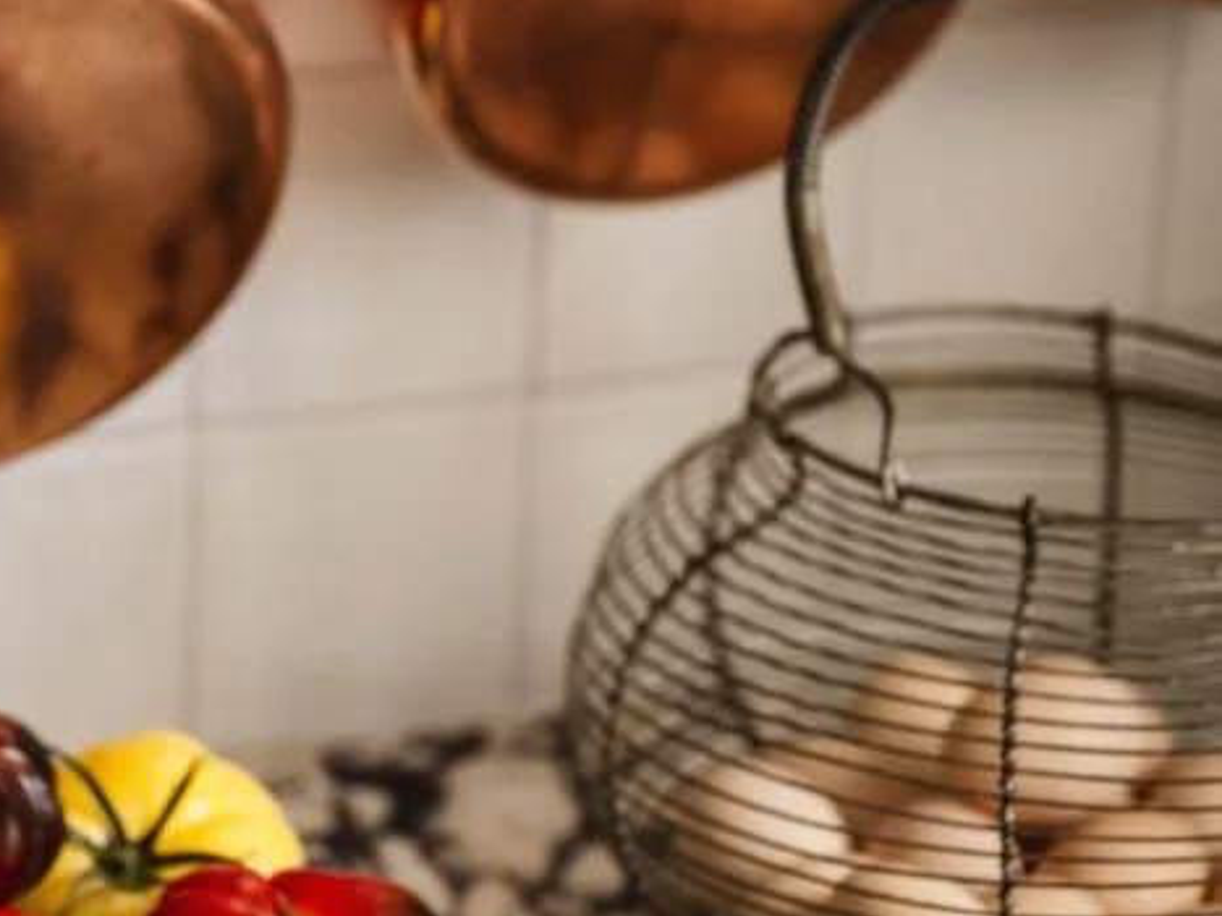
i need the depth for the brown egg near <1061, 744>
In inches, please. 50
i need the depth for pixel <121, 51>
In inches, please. 50
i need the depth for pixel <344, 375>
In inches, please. 56
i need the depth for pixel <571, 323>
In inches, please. 57
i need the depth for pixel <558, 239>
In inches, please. 57
